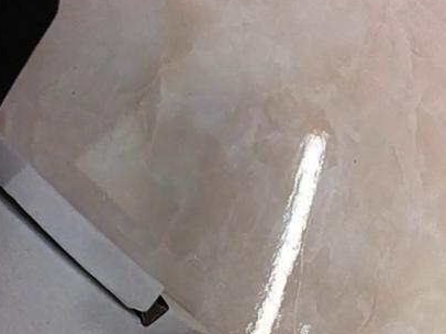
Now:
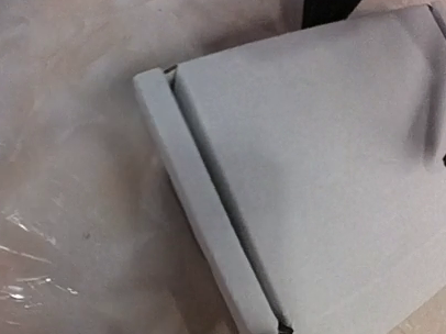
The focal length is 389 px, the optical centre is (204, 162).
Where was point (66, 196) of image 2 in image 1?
out of view
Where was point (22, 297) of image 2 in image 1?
out of view
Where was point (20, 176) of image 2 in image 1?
out of view
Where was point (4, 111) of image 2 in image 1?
out of view
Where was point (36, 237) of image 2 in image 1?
out of view
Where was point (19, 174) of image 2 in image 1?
out of view
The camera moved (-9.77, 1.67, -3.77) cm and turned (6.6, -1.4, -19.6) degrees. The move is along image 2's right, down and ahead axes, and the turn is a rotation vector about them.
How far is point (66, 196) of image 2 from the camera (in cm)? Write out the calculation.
Match in image 1: out of view, so can't triangulate
Depth by eye ≈ 11.5 cm
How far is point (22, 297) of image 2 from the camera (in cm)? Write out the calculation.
Match in image 1: out of view, so can't triangulate
Depth by eye ≈ 10.6 cm
